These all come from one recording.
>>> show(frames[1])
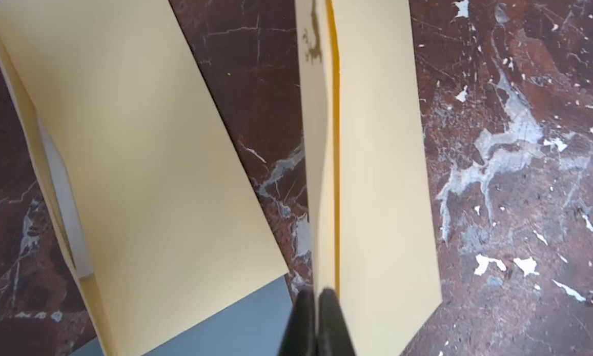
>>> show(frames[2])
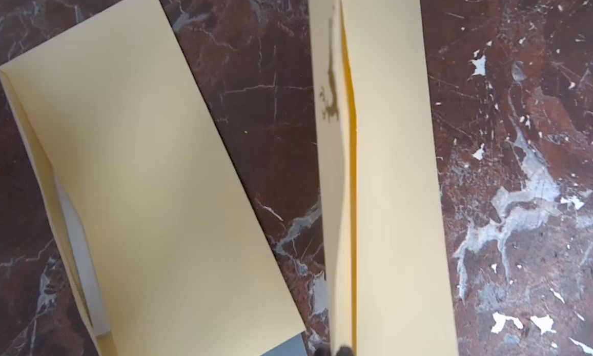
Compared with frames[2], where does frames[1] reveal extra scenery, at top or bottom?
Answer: bottom
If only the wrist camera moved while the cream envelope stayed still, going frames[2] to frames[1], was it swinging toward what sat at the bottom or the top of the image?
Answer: the bottom
